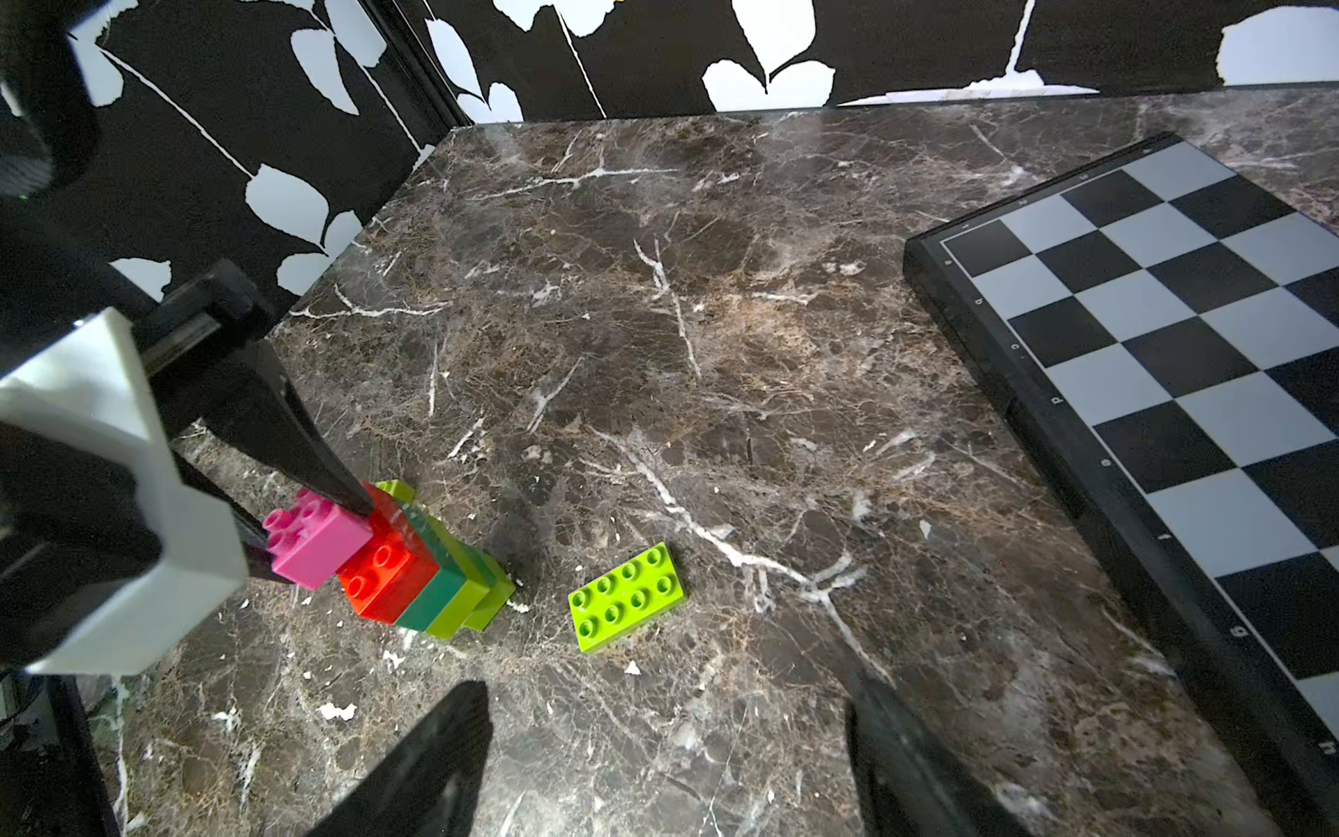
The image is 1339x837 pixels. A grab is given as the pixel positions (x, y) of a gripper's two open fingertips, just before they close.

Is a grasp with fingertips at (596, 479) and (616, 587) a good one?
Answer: No

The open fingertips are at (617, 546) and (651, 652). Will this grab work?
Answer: Yes

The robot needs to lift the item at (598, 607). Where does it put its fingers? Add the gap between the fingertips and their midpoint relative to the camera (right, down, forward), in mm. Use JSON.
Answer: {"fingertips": [[614, 554], [644, 649]], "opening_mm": 54, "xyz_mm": [-20, 88, 265]}

